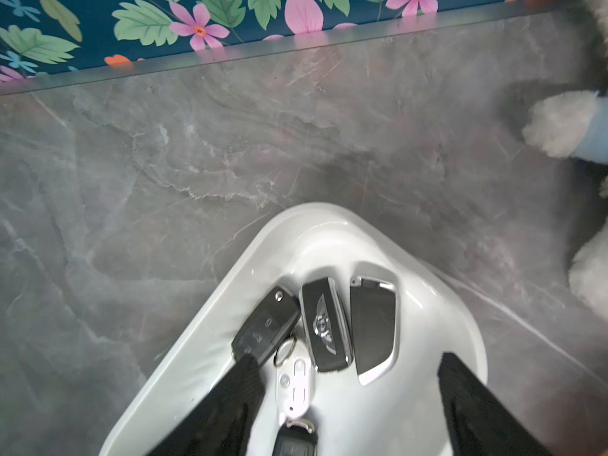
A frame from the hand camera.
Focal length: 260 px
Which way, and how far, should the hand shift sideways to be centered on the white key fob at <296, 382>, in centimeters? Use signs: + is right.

-3.5

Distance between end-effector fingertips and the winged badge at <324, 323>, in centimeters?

10.5

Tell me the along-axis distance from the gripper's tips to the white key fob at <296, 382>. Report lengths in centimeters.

6.6

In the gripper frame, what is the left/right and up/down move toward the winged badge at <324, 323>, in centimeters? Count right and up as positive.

-1.2, -6.5

